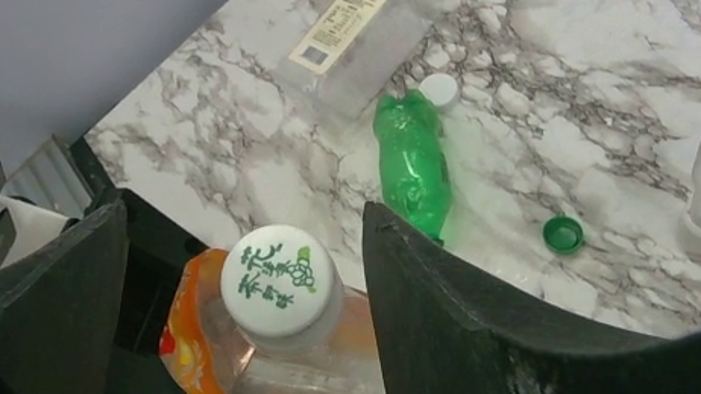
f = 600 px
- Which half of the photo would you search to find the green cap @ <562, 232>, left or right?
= right
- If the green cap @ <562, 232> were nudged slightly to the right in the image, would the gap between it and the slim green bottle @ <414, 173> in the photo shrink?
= no
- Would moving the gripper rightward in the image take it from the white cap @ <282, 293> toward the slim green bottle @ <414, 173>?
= yes
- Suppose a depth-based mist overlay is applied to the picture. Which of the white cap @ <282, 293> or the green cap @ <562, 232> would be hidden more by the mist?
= the green cap
